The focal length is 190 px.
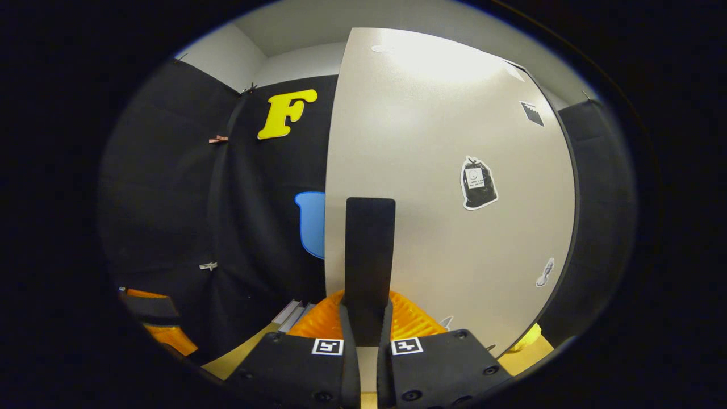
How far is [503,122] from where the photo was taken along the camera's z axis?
0.500 ft

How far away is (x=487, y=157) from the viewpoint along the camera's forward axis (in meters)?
0.16

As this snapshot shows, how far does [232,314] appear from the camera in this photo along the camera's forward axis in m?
0.59

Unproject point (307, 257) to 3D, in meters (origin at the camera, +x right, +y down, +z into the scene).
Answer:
(-0.209, 0.202, 0.621)

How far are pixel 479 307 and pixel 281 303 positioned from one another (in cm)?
75.8

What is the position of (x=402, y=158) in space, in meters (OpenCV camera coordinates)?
(0.037, -0.056, 0.168)

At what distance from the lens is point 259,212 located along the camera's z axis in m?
0.64

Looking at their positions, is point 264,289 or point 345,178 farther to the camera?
point 264,289

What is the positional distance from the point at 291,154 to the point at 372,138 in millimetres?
590

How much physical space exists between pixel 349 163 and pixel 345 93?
0.360ft

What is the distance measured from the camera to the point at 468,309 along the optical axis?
0.16 meters

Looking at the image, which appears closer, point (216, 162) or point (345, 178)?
point (345, 178)

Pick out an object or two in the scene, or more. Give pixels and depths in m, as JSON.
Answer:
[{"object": "door handle", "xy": [370, 256], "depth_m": 0.123}, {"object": "pale cabinet door", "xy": [443, 170], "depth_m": 0.164}]

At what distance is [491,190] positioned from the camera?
157mm

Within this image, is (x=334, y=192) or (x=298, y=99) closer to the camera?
(x=334, y=192)

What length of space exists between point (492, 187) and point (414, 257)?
4.62 inches

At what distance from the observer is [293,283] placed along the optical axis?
2.044 ft

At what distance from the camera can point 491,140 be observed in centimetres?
15.6
